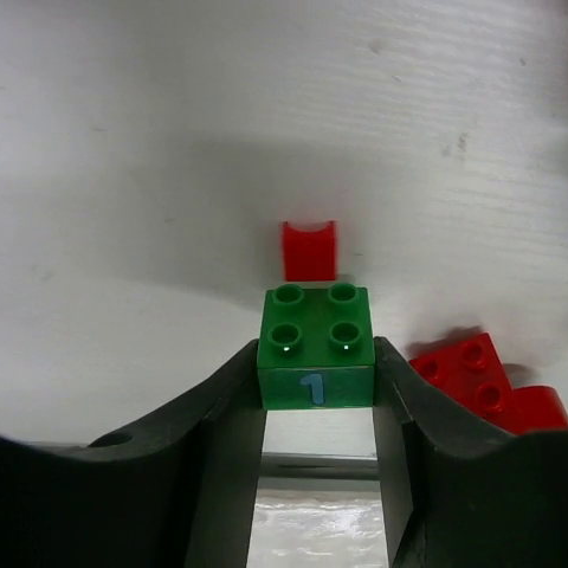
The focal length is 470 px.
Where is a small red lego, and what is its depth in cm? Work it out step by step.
Pixel: (309, 251)
Endpoints: (283, 251), (336, 251)
Size in the image = 336 - 283 = 53 px
Physical size ≈ 1.6 cm
Depth = focal length * physical size / size in the image = 470 * 1.6 / 53 = 14.2 cm
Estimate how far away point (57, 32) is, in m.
0.106
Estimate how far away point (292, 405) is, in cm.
13.3
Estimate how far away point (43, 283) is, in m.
0.149
